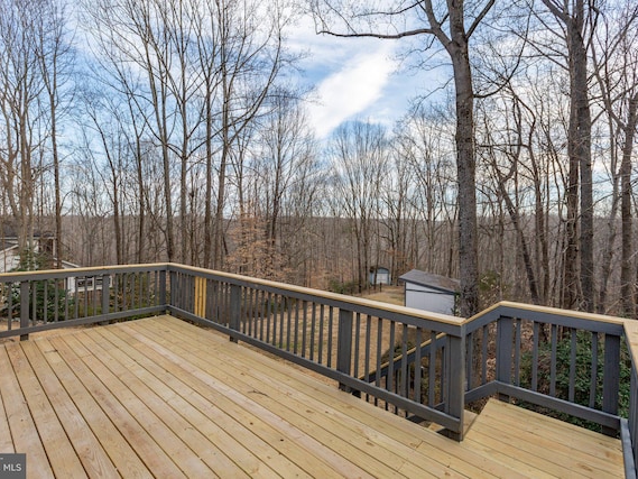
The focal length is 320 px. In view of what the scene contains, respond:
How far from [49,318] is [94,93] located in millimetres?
7968

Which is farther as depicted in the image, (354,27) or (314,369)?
(354,27)

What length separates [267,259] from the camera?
15429mm

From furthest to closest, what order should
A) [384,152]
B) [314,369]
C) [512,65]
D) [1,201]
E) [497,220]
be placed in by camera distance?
[384,152] → [497,220] → [1,201] → [512,65] → [314,369]

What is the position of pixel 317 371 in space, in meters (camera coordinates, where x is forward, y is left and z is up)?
(3.13, 0.02, -1.30)

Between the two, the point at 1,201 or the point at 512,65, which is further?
the point at 1,201

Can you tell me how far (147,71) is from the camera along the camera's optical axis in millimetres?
9134

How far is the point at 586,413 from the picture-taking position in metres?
2.52

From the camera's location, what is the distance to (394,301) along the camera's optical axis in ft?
58.4

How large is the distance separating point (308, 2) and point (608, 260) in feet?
25.7

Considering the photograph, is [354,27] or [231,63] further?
[231,63]

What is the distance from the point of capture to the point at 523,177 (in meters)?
9.84

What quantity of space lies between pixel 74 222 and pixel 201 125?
14116mm

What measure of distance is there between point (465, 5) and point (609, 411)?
5.82 metres

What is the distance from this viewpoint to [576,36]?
6112mm

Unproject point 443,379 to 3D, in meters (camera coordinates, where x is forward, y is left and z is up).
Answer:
(2.56, -0.98, -1.11)

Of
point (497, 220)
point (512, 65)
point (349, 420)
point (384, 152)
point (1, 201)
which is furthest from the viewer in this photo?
point (384, 152)

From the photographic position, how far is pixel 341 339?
3.03m

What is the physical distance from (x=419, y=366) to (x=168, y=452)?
2.00 metres

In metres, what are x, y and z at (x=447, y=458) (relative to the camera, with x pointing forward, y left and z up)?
(2.10, -0.83, -1.42)

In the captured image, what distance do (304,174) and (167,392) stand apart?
16465 mm

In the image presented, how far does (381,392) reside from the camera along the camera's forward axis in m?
2.67

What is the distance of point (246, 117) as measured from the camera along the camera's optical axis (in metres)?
10.3
